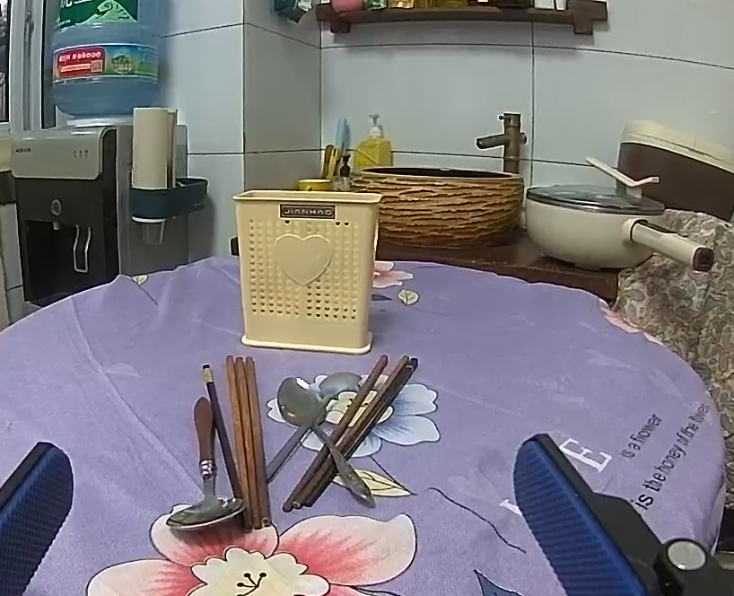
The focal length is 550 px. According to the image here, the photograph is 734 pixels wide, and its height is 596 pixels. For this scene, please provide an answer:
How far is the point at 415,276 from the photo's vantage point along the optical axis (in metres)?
0.855

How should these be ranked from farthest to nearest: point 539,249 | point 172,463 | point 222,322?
point 539,249
point 222,322
point 172,463

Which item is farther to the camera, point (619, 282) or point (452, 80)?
point (452, 80)

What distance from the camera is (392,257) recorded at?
40.99 inches

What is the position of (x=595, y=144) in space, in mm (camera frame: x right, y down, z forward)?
(589, -379, 1279)

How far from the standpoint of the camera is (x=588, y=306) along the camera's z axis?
669 millimetres

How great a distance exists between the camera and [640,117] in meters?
1.221

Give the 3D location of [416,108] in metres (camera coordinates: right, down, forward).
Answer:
(0.142, -0.504, 1.411)

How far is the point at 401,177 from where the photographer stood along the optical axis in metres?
1.038

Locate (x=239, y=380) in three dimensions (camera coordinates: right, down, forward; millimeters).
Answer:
(-111, 72, 468)

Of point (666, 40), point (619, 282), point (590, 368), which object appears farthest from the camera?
point (666, 40)

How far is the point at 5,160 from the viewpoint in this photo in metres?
1.041

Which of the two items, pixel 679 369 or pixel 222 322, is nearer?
pixel 679 369

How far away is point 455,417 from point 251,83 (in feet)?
3.238

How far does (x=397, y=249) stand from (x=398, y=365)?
0.586 m

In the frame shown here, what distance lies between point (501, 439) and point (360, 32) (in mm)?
1321

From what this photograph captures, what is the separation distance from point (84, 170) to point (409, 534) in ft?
3.210

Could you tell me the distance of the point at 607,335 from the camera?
0.577 meters

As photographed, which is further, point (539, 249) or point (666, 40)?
point (666, 40)

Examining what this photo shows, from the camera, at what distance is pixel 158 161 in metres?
1.005

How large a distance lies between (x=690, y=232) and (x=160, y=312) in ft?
2.838

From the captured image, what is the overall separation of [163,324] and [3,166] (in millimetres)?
814

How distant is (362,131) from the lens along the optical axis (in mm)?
1478
